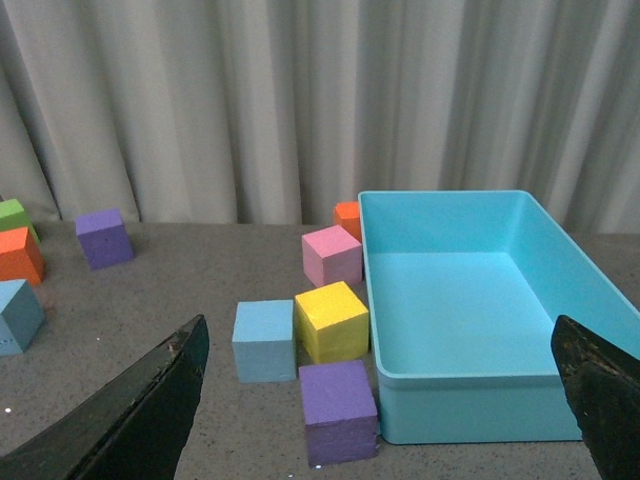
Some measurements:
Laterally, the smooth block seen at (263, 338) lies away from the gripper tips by 8.1 centimetres to the left.
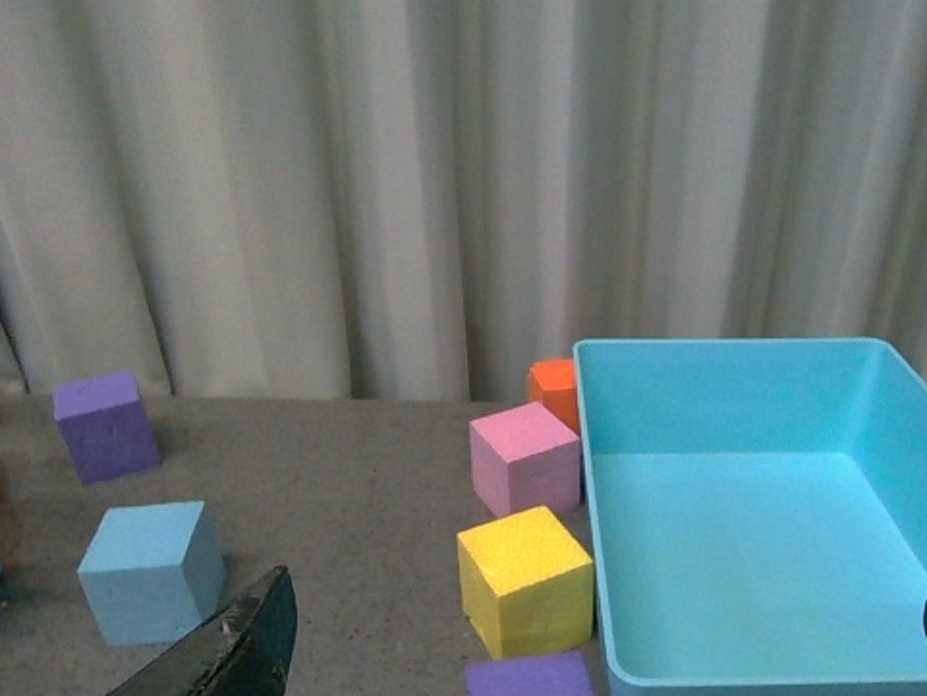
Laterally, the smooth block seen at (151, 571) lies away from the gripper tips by 22.3 centimetres to the left.
